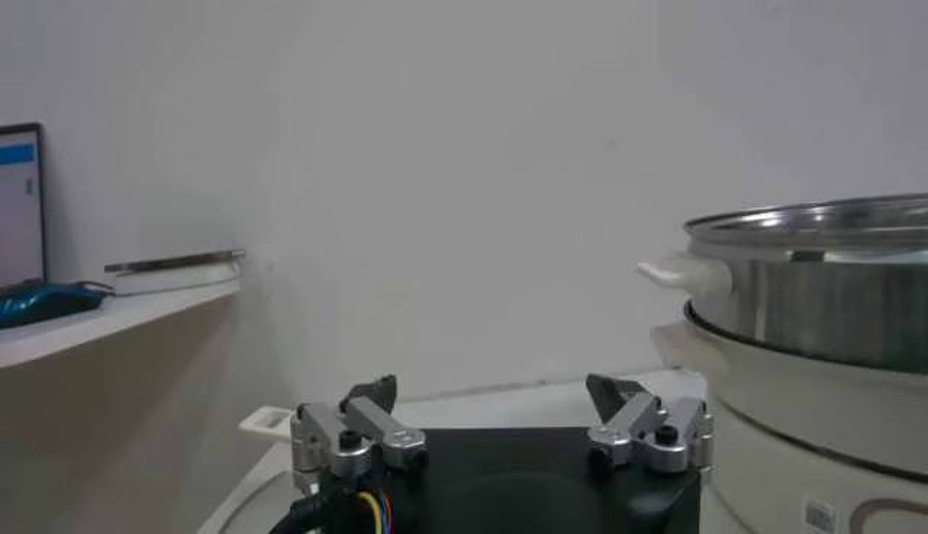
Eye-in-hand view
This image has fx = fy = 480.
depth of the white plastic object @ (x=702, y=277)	31 cm
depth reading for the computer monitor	66 cm
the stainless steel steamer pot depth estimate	25 cm
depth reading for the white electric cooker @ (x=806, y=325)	26 cm
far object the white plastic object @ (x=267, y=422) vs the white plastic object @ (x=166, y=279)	the white plastic object @ (x=166, y=279)
